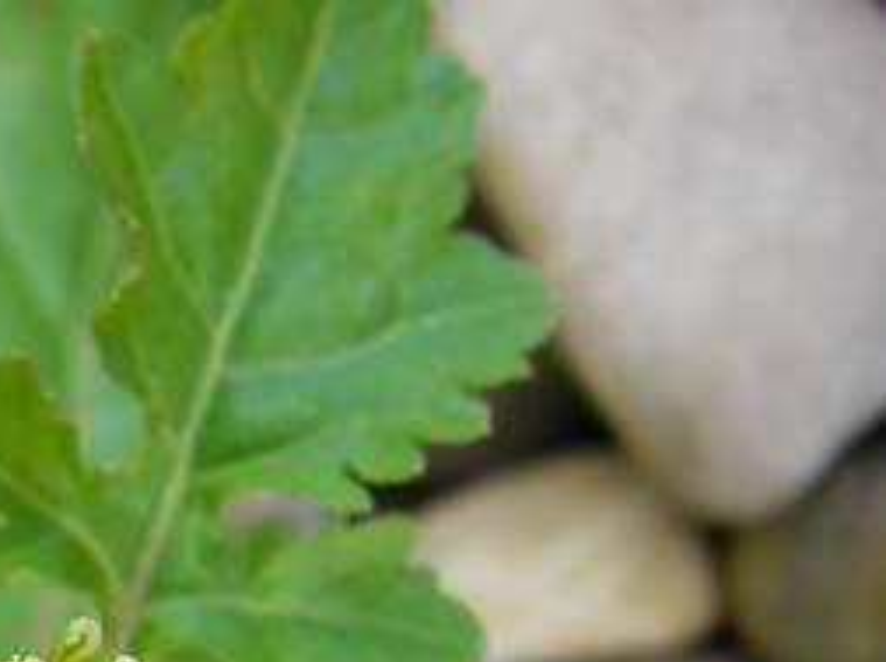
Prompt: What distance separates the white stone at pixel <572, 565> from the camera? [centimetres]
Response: 23.6 centimetres

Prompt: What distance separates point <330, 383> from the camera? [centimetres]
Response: 17.9 centimetres

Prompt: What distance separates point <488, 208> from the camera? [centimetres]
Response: 22.8 centimetres

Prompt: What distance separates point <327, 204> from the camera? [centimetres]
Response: 17.6 centimetres

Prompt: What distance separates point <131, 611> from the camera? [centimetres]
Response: 18.0 centimetres

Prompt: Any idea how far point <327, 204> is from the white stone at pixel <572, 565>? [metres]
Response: 0.064 metres

